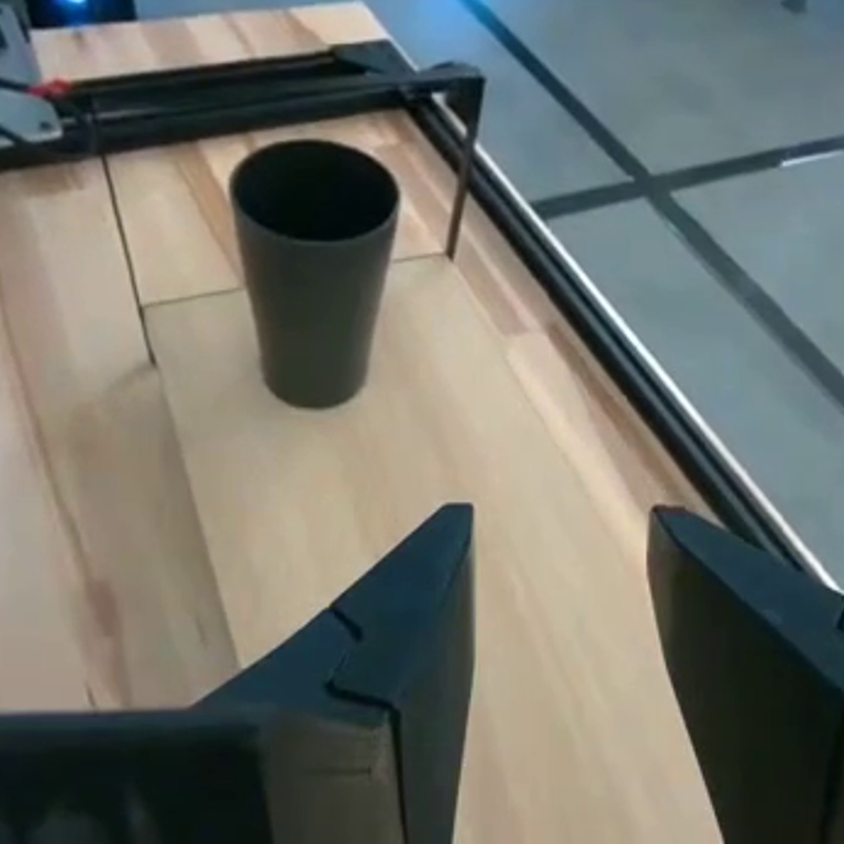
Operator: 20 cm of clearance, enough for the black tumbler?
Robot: yes
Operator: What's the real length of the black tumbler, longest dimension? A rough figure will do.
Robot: Estimated 14 cm.
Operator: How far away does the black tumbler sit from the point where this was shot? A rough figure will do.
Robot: It's about 40 cm away.
